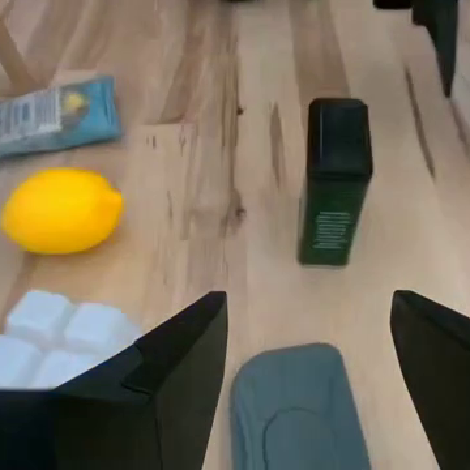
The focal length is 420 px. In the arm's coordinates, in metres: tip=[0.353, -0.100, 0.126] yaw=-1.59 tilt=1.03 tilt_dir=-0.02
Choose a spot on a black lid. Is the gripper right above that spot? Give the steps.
Black lid: at (340, 158)
Going straight down, the gripper lands at: (284, 444)
Offset right in the picture: about 0.028 m
Offset up in the picture: about 0.107 m
Picture right, in the arm's axes = (cos(yaw), sin(yaw)) = (cos(-1.59), sin(-1.59)) = (-0.019, -1.000)
Picture up, in the arm's axes = (-sin(yaw), cos(yaw)) = (1.000, -0.019)
Move = offset right * picture right + offset up * picture up = 0.028 * (-0.019, -1.000) + 0.107 * (1.000, -0.019) = (0.106, -0.030) m
Target = tip + move = (0.353, -0.100) + (0.106, -0.030) = (0.459, -0.130) m
Distance to move = sqrt(0.106^2 + (-0.030)^2) = 0.110 m
Lined up (within 0.02 m)? 0.110 >= 0.02, so no
